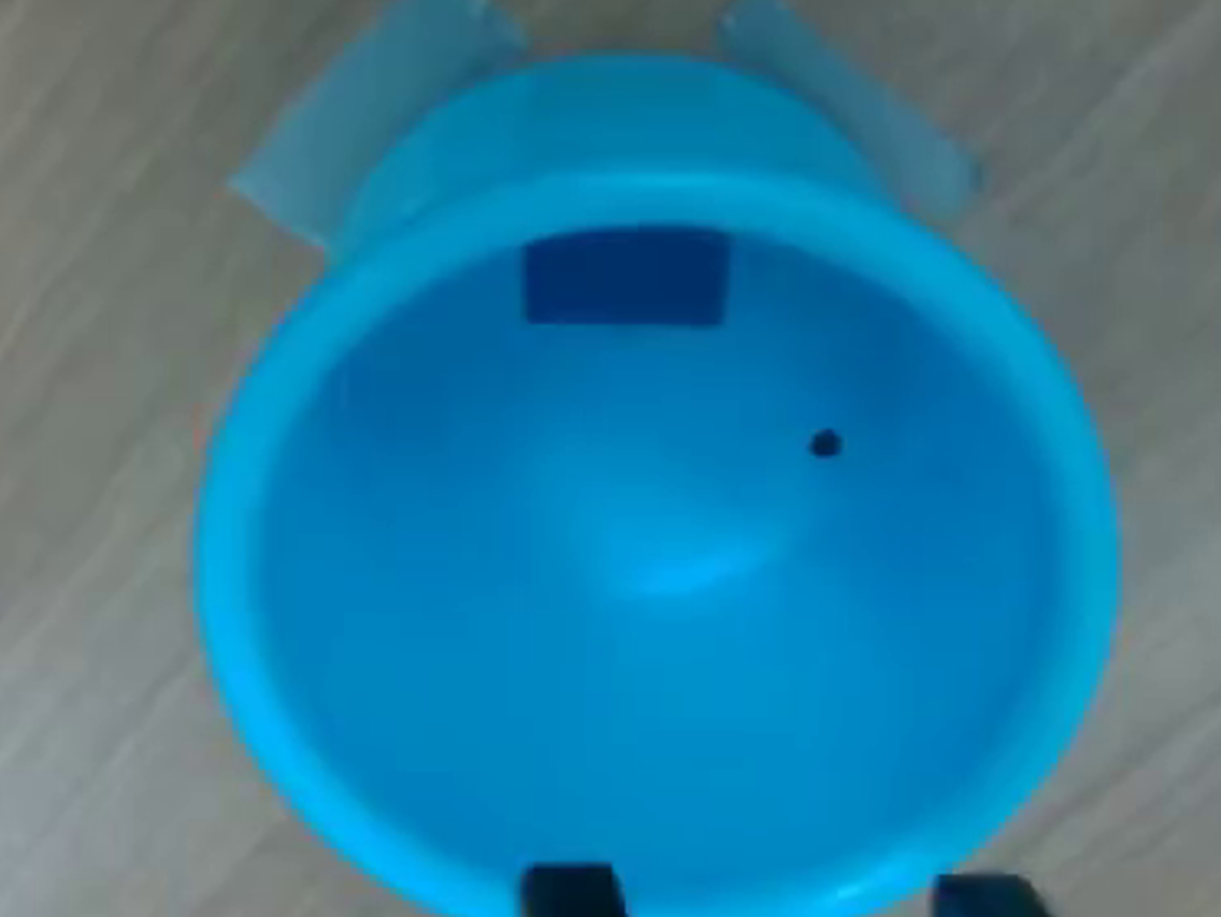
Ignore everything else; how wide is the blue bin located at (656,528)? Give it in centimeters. 10.3 centimeters
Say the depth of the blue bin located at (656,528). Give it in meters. 0.293 meters
